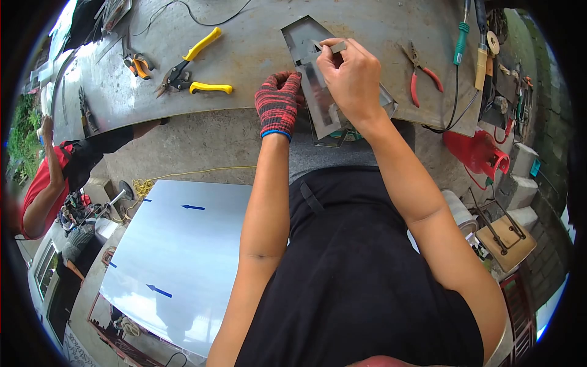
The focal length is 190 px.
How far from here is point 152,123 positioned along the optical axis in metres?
1.032

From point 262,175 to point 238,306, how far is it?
0.713ft

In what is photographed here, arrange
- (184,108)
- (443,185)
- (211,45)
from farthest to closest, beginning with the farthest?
(443,185) → (184,108) → (211,45)

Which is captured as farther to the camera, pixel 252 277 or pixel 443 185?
pixel 443 185

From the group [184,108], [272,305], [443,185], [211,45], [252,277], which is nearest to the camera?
[272,305]

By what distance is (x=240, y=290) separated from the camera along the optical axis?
25.3 cm

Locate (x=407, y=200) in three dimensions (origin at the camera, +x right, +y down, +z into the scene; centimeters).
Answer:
(20.1, 3.3, 29.1)

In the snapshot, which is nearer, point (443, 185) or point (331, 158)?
point (331, 158)

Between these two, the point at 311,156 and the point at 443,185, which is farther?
the point at 443,185

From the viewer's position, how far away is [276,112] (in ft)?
0.961

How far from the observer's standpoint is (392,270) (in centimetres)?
20.1

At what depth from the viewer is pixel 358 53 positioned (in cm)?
18.6

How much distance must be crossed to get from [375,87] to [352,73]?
0.042 meters

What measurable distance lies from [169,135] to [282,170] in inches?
55.32

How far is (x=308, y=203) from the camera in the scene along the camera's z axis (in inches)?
17.93

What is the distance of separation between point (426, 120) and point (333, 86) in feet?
1.007

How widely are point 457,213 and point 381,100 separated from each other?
159.2 cm

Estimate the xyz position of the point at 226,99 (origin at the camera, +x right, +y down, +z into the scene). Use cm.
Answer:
(-15.7, -18.9, 38.2)

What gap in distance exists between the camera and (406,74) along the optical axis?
1.026 feet

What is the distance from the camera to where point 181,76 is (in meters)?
0.343

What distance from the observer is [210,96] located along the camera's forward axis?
14.89 inches

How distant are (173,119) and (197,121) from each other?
23.8cm

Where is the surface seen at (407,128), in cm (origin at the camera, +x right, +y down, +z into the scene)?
(33.2, -15.7, 46.7)
